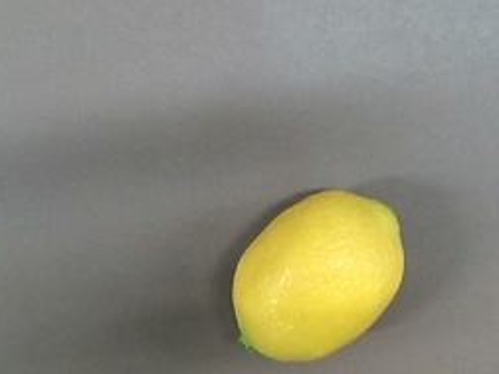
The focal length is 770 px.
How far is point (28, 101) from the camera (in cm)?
37.0
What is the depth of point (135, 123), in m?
0.370
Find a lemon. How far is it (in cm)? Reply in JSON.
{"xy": [317, 276], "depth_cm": 32.6}
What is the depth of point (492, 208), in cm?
37.4
